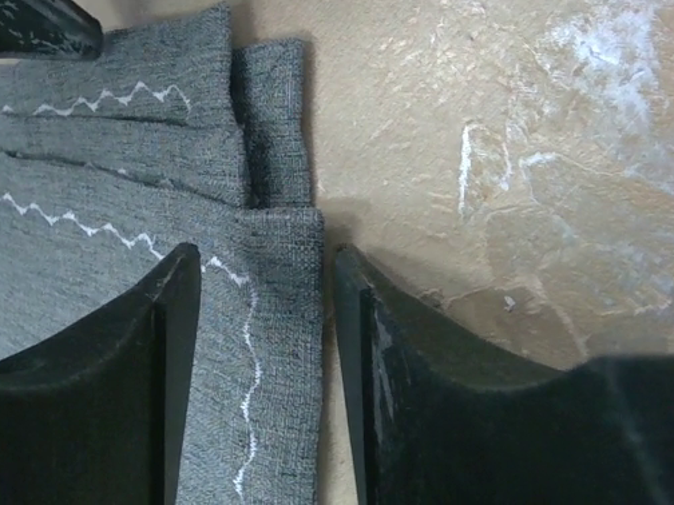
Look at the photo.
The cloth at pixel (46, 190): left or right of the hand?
left
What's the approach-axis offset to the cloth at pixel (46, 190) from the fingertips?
about 0.054 metres
